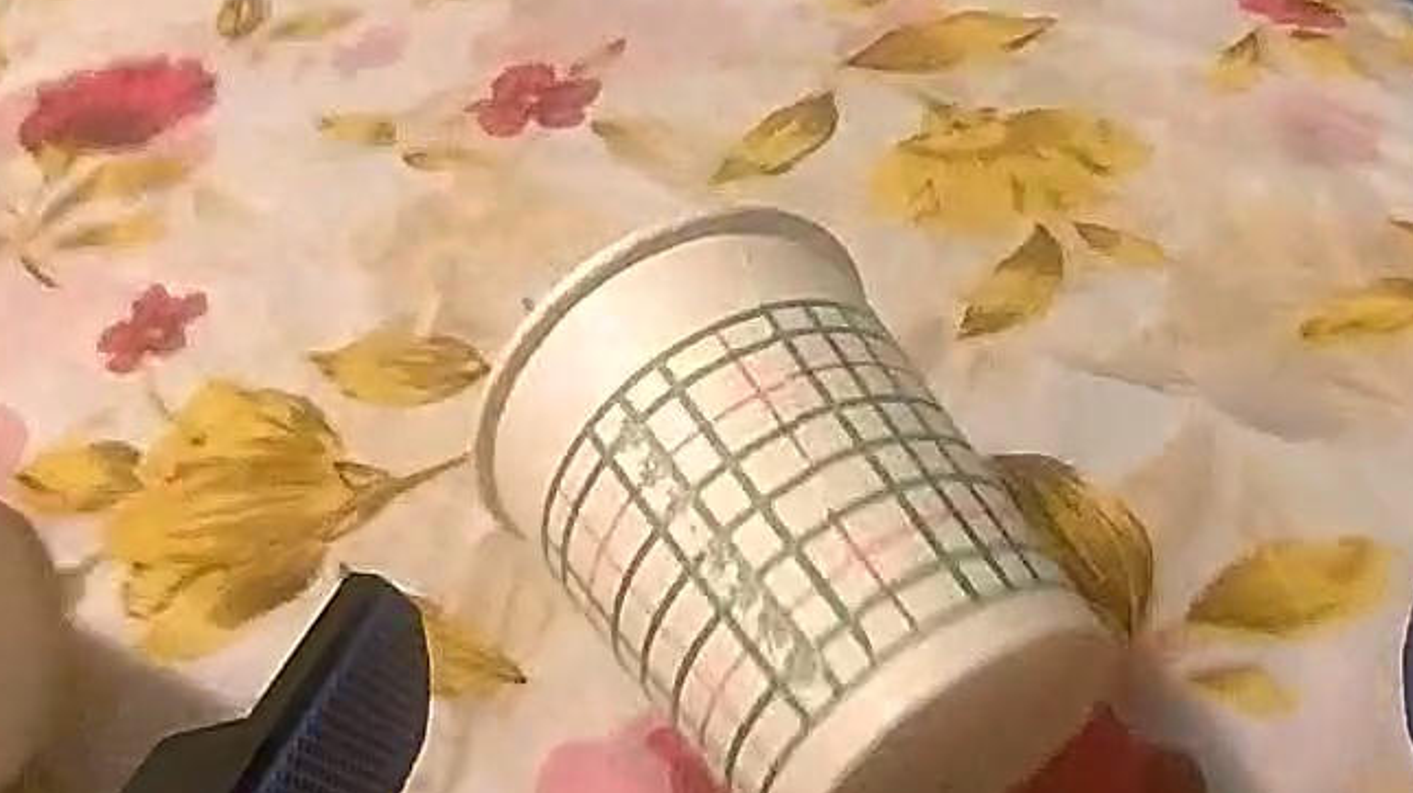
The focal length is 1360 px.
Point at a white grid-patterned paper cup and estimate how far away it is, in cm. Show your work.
Position in the image: (717, 445)
Endpoints: (576, 270), (1011, 791)
Apparent size = √((1011 − 576)² + (791 − 270)²) = 679 px
Physical size ≈ 9.4 cm
Distance from the camera = focal length × physical size ÷ apparent size = 1360 × 9.4 ÷ 679 = 18.8 cm
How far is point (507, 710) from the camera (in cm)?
20.4
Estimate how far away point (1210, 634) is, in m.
0.209
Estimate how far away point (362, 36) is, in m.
0.409
